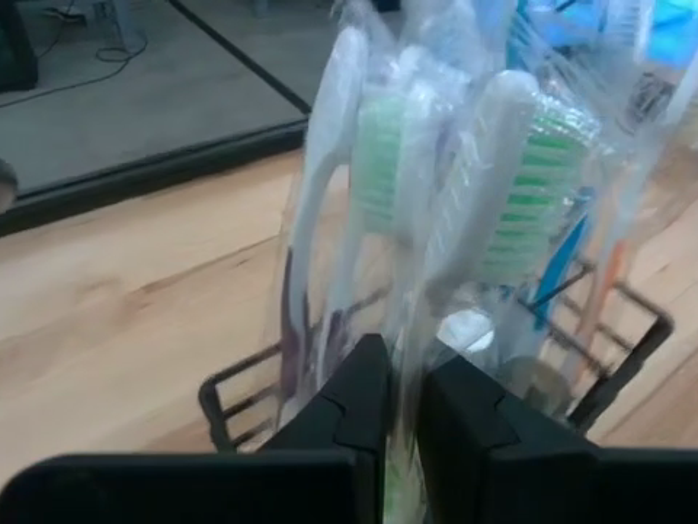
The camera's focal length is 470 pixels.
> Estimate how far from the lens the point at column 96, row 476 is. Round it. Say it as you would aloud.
Three centimetres.
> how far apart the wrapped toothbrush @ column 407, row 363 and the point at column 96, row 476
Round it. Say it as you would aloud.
Six centimetres.
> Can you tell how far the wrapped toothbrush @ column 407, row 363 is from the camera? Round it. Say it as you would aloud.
Nine centimetres.
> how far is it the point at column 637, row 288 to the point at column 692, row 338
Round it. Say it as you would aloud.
Five centimetres.
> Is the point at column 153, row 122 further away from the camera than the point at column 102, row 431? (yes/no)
Yes.
